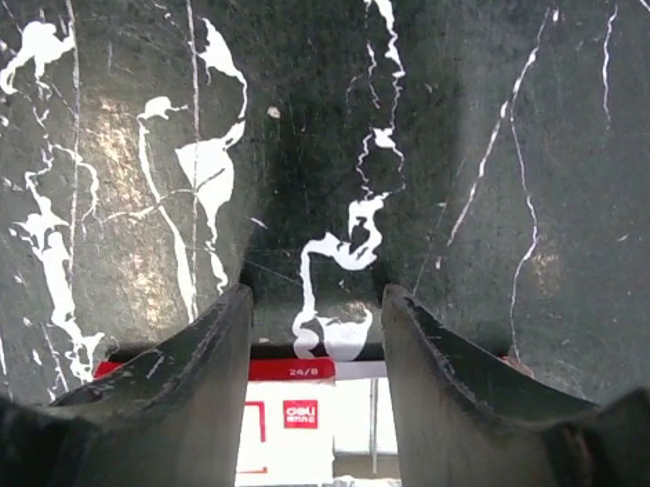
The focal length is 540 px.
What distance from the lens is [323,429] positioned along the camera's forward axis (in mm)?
158

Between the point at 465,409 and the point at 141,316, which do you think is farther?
the point at 141,316

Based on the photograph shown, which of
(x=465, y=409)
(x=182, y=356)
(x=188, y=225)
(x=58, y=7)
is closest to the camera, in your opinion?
(x=465, y=409)

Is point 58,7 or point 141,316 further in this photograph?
point 141,316

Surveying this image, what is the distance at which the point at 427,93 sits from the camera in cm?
13.3

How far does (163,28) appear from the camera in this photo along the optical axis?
0.411 ft

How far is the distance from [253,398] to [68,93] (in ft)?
0.306

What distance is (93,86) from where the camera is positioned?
13.0cm

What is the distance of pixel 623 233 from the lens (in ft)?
0.489

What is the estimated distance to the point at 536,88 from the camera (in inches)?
5.24

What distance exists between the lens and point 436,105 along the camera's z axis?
13.4 centimetres

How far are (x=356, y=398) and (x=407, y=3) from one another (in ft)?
0.367

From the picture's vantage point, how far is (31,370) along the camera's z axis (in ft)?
0.527

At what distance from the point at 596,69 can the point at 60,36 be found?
0.130 m

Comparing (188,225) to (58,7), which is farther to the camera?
(188,225)

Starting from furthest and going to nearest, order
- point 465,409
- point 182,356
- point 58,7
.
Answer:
1. point 58,7
2. point 182,356
3. point 465,409

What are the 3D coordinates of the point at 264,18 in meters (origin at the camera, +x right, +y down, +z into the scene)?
(-0.014, -0.053, 0.125)

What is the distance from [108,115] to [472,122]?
0.091 metres

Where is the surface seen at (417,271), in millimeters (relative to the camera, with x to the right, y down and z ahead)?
(26, 8, 152)

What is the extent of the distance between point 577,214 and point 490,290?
0.103 feet

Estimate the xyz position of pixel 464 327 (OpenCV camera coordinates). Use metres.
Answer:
(0.040, 0.024, 0.156)

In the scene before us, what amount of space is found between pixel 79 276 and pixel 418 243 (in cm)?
9.4

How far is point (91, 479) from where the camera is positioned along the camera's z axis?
0.051 m
